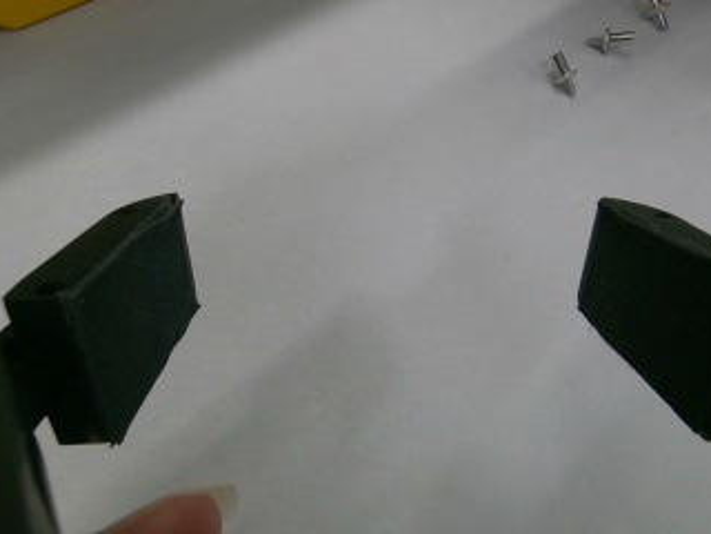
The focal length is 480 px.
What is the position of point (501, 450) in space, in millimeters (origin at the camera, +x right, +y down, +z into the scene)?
(39, 50, 130)

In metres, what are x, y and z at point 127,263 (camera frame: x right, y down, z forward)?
(-0.037, -0.001, 0.078)

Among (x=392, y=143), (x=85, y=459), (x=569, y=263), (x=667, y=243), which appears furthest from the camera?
(x=392, y=143)

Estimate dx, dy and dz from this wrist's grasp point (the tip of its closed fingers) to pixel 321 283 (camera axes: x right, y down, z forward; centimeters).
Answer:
(-1.6, 1.0, 4.4)

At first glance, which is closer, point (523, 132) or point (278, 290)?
point (278, 290)

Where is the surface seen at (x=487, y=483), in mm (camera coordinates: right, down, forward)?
(35, 57, 126)

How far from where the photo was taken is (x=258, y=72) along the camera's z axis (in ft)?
0.628

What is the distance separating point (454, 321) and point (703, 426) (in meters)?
0.079

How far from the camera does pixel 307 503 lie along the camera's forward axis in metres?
0.124

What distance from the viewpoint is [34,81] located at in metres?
0.188

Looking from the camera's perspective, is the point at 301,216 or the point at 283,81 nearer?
the point at 301,216

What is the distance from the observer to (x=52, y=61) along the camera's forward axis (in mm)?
193

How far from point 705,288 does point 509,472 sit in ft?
0.261

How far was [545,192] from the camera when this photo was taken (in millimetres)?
167

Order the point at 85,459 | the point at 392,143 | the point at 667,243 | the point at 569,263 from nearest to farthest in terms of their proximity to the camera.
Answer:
the point at 667,243 → the point at 85,459 → the point at 569,263 → the point at 392,143

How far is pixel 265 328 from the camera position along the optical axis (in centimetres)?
14.5

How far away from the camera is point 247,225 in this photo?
16.0 cm

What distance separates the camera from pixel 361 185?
0.551 feet

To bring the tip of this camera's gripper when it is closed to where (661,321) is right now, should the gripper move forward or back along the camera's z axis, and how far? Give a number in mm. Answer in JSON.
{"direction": "back", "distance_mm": 31}

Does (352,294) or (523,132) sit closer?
(352,294)

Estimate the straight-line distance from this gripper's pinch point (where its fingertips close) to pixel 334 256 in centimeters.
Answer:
5.0

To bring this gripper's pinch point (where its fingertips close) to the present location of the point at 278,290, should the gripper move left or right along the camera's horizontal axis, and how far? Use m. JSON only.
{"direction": "left", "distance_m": 0.029}

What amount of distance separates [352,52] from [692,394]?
0.173 meters

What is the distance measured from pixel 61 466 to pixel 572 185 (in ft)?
0.586

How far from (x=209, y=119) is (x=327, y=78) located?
0.048 metres

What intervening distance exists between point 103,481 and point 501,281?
0.126 meters

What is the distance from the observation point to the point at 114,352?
7.5 centimetres
